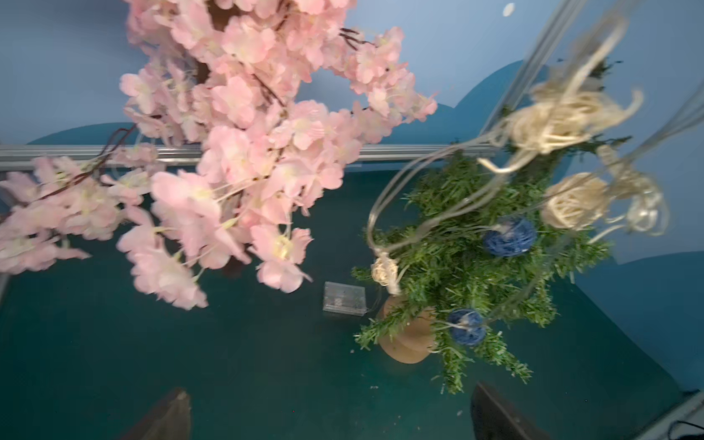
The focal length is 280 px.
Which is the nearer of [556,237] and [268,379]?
[556,237]

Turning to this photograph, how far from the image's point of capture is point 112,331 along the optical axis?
0.37 m

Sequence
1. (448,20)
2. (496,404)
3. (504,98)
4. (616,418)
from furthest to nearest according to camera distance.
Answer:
(504,98) → (448,20) → (616,418) → (496,404)

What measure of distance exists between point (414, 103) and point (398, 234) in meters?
0.18

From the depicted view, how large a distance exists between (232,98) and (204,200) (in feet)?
0.46

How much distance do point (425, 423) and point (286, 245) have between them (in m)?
0.40

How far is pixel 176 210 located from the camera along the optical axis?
0.15 meters

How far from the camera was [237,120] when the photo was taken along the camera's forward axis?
0.860 feet

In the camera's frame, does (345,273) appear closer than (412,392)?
No

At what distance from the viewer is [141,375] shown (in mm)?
350

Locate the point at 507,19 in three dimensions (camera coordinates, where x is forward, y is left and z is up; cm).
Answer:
(70.6, -36.2, 44.1)

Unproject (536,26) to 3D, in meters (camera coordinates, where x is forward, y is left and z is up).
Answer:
(0.749, -0.452, 0.448)

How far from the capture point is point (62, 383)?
320 millimetres

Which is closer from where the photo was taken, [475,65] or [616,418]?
[616,418]

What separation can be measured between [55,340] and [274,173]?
16.69 inches

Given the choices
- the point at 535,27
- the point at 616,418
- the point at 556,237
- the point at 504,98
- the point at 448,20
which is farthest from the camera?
the point at 504,98

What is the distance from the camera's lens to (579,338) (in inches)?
24.47

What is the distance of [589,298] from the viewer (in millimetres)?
708

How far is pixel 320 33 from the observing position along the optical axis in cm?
28.5

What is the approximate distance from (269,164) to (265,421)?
33.9 centimetres

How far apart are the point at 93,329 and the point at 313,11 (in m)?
0.47

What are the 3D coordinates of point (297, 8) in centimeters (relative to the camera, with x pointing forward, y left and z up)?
(27.1, 5.3, 18.9)

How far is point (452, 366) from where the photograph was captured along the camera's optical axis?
320 millimetres
